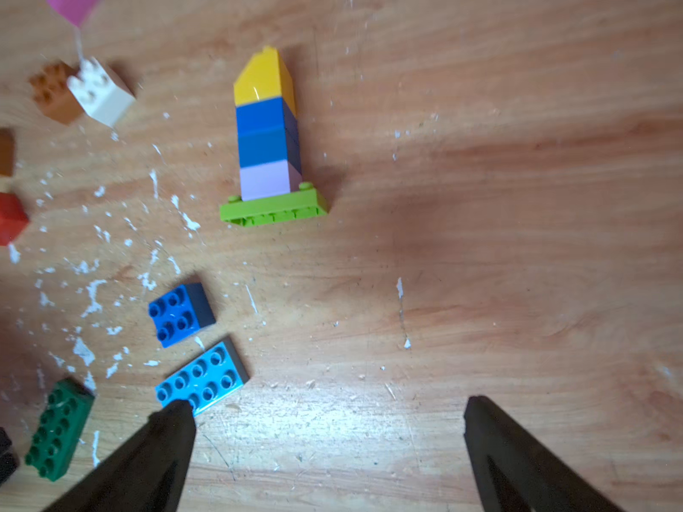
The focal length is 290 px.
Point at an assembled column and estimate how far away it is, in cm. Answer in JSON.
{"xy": [267, 132], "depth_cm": 18.0}
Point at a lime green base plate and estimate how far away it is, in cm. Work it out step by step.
Position in the image: (273, 208)
Edge pixels: (220, 217), (322, 197)
Size in pixels = sqrt((322 - 220)^2 + (217 - 197)^2) = 104 px
Actual size ≈ 6.6 cm
Distance from the camera = focal length * actual size / size in pixels = 290 * 6.6 / 104 = 18.4 cm
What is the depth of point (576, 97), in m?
0.177
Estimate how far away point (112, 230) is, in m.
0.234
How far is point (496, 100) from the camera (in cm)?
18.5
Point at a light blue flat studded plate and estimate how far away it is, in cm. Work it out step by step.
Position in the image: (202, 381)
Edge pixels: (189, 363), (217, 402)
Size in pixels = sqrt((217 - 189)^2 + (402 - 363)^2) = 48 px
Actual size ≈ 3.1 cm
Distance from the camera = focal length * actual size / size in pixels = 290 * 3.1 / 48 = 18.7 cm
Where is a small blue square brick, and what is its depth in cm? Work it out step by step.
Position in the image: (180, 315)
Edge pixels: (169, 291), (191, 335)
Size in pixels = sqrt((191 - 169)^2 + (335 - 291)^2) = 49 px
Actual size ≈ 3.2 cm
Distance from the camera = focal length * actual size / size in pixels = 290 * 3.2 / 49 = 18.9 cm
